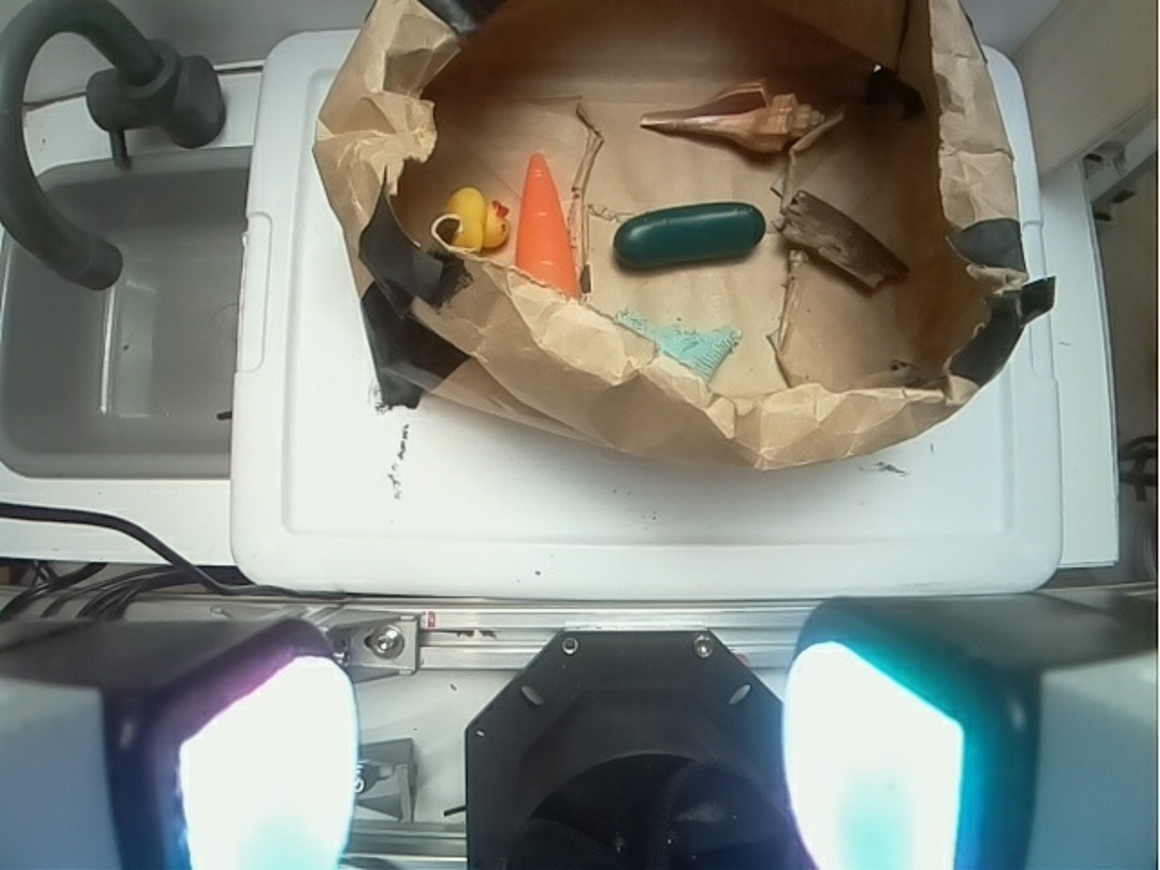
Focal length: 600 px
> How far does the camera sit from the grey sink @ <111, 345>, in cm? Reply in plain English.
The distance between the lens and the grey sink @ <111, 345> is 31.1 centimeters.
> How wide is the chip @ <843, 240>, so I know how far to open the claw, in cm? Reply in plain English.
The physical width of the chip @ <843, 240> comes out to 2.2 centimeters.
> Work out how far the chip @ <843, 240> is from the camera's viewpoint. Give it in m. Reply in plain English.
The chip @ <843, 240> appears at a camera distance of 0.280 meters.
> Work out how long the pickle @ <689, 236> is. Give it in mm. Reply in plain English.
Based on the photo, the length of the pickle @ <689, 236> is estimated at 73 millimeters.
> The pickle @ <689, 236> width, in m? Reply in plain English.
The width across the pickle @ <689, 236> works out to 0.029 meters.
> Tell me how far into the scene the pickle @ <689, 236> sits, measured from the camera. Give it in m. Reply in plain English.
The camera sees the pickle @ <689, 236> at a depth of 0.282 meters.
